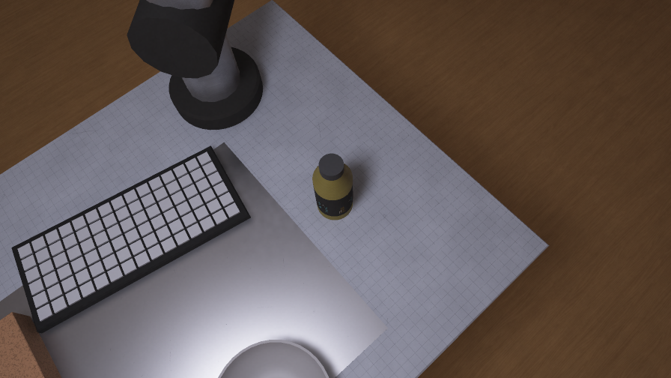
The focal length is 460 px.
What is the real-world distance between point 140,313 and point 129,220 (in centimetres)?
12.7

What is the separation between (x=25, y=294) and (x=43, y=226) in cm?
10.0

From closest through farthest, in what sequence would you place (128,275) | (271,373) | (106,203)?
1. (271,373)
2. (128,275)
3. (106,203)

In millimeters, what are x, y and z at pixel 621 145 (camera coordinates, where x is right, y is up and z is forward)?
(893, 134, 1420)

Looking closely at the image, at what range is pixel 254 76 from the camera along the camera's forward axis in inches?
27.62

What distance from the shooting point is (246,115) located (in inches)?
27.64

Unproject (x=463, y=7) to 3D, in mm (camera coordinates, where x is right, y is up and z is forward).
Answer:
(471, 670, 1679)

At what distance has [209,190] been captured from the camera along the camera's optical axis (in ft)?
2.107

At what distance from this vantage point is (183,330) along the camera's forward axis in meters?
0.581

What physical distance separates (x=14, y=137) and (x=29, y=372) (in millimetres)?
1269

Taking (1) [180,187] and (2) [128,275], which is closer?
(2) [128,275]

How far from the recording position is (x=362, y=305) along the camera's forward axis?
1.922 feet

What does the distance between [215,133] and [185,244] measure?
0.607 feet

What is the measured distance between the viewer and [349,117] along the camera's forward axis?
70.6cm

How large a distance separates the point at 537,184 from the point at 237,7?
123.7 centimetres

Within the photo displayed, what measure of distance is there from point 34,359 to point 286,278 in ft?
1.013

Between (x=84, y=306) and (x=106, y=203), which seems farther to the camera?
(x=106, y=203)

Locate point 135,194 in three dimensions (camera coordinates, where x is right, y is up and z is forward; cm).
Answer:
(-28.2, -0.8, 64.4)

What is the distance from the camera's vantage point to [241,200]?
640 millimetres

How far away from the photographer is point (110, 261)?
1.984 ft

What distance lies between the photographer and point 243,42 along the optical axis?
0.776 m

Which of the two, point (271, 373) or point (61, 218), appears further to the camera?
point (61, 218)

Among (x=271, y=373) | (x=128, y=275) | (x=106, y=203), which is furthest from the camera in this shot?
(x=106, y=203)
